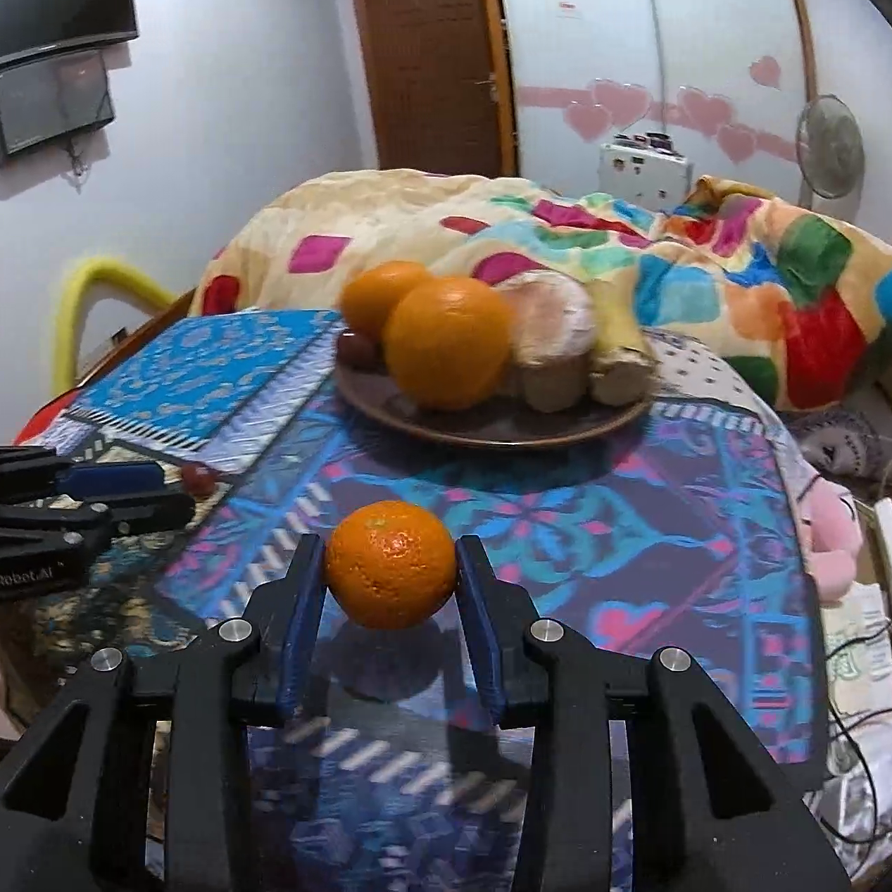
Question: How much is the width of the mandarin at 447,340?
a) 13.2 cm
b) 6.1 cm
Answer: b)

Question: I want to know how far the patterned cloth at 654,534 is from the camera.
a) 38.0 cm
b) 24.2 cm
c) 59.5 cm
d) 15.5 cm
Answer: d)

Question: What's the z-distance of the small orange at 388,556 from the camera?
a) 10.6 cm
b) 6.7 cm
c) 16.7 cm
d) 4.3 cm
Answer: a)

